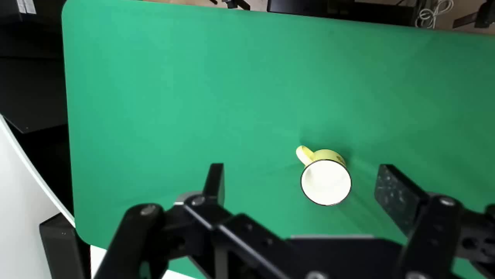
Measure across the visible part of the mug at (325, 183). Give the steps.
True size ≈ 11.0 cm
Endpoints: (321, 149), (329, 205)
Size in the image = √((329 - 321)² + (205 - 149)²) = 57 px
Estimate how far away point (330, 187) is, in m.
0.588
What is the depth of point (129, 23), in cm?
63.1
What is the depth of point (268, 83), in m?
0.593
